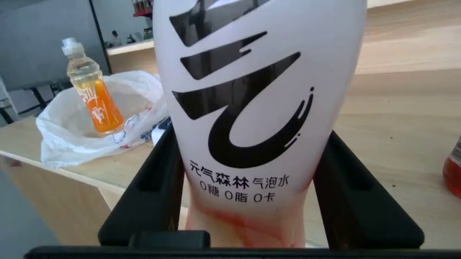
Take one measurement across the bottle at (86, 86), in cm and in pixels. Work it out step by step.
True size ≈ 5.9 cm
Edges: (78, 91), (102, 79)
Size in the image = sqrt((102 - 78)^2 + (91 - 79)^2) = 27 px
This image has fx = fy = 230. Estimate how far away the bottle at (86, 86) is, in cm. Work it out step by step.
Distance = focal length * true size / size in the image = 230 * 5.9 / 27 = 50.3 cm
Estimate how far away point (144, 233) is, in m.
0.063
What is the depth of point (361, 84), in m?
0.518
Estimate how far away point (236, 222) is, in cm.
9.7
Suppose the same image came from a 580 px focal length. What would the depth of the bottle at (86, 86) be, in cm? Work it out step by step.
Distance = focal length * true size / size in the image = 580 * 5.9 / 27 = 126.7 cm
